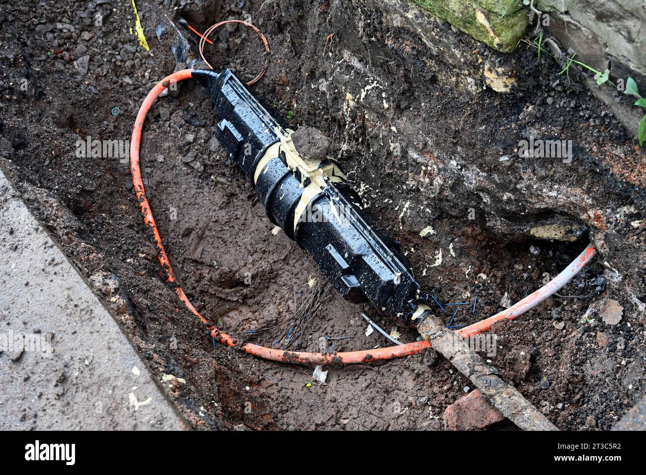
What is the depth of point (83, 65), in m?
3.963
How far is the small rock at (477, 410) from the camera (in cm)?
274.0
